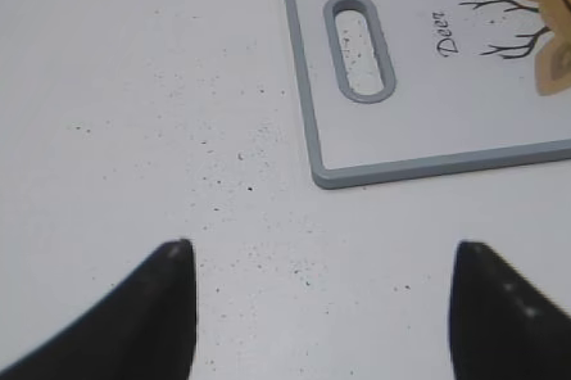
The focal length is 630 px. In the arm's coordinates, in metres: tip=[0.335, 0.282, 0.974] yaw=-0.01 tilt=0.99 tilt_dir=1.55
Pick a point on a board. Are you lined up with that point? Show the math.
Board: at (489, 82)
Where the gripper would land, going straight down: below the picture
Error right in the picture ~ 0.120 m
Error up in the picture ~ 0.234 m
Picture right, in the arm's axes = (cos(yaw), sin(yaw)) = (cos(-0.01), sin(-0.01)) = (1.000, -0.010)
Picture up, in the arm's axes = (-sin(yaw), cos(yaw)) = (0.010, 1.000)
Move = error right * picture right + error up * picture up = 0.120 * (1.000, -0.010) + 0.234 * (0.010, 1.000) = (0.122, 0.233) m
New position = tip + move = (0.335, 0.282) + (0.122, 0.233) = (0.457, 0.515) m
Length of the move = sqrt(0.122**2 + 0.233**2) = 0.263 m
Lined up (within 0.02 m)? 0.263 >= 0.02, so no
